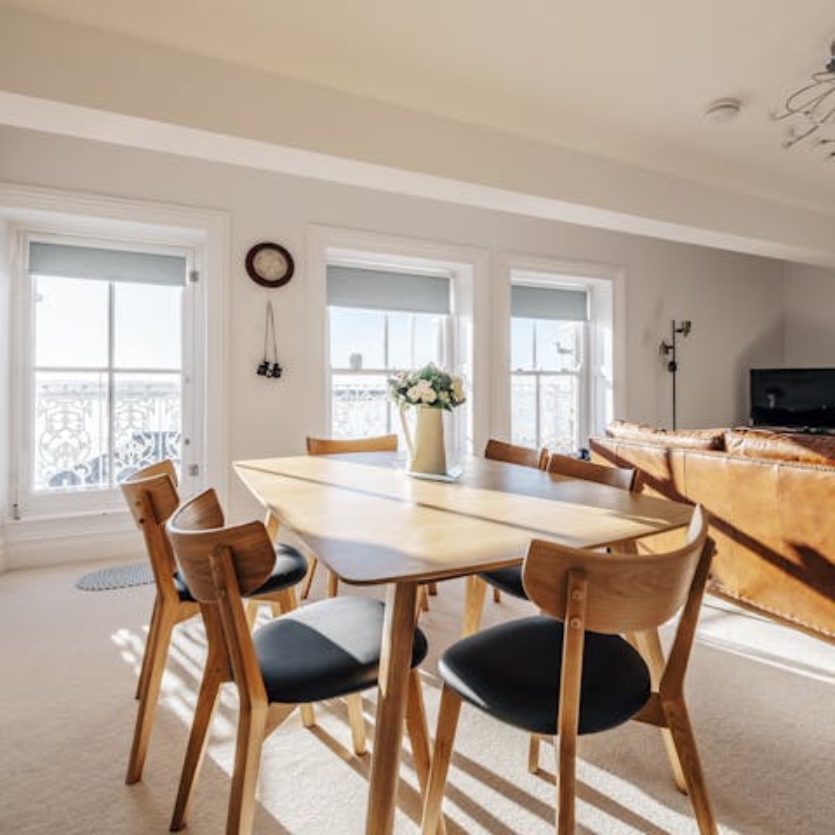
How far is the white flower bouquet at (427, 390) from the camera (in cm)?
225.4
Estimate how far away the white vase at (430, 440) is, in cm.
227.1
